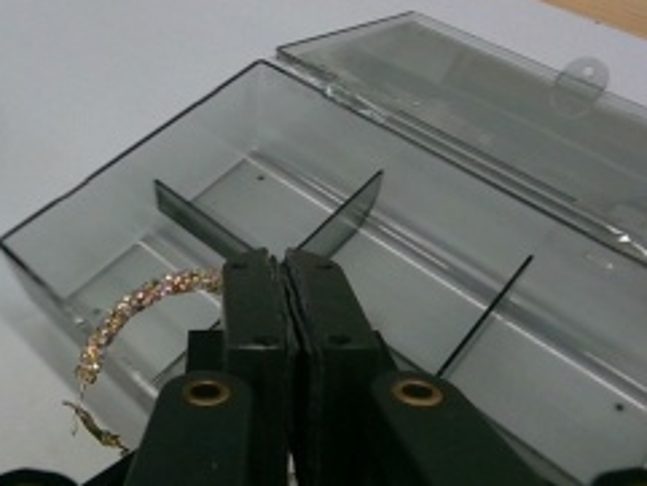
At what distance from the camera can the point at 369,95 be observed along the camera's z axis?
8.54 inches

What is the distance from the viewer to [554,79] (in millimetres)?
301

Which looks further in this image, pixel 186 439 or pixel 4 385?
pixel 4 385

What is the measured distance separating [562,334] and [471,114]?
11.4cm

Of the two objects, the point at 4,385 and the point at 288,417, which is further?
the point at 4,385

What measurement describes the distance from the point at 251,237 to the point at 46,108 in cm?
12.9

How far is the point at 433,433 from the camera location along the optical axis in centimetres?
6.5

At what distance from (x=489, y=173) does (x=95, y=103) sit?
0.602ft

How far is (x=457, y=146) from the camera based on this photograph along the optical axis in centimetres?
20.4

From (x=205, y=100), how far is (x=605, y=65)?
0.191 meters

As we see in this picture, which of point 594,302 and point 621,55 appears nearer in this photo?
point 594,302

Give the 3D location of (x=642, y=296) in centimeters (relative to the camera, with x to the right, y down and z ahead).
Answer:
(9.2, 1.6, 18.7)

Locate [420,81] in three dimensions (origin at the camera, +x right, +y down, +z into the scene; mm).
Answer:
(44, -77, 292)

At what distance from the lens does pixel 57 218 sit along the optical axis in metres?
0.175

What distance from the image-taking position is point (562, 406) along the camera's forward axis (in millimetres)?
196

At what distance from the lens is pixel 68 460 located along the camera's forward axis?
6.60 inches

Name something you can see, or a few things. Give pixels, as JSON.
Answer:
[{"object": "gold bracelet", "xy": [127, 307]}, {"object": "clear compartment box", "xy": [412, 272]}]

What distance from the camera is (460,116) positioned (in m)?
0.278
